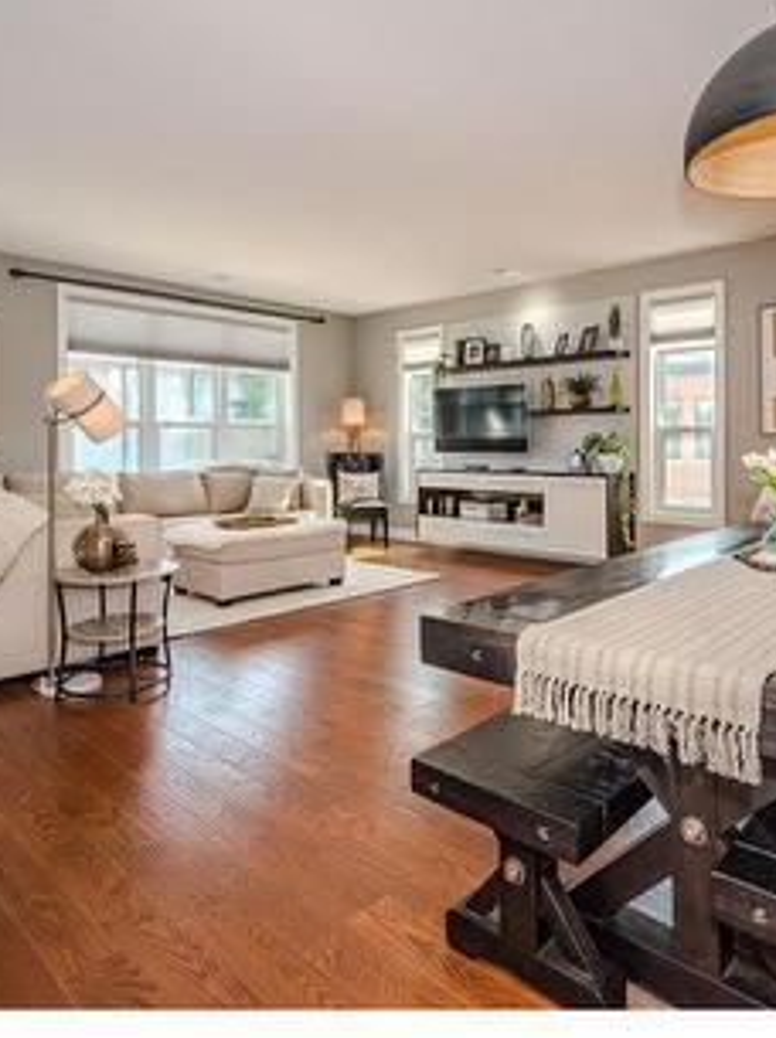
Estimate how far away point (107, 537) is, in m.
3.064
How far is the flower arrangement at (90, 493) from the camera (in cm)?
314.8
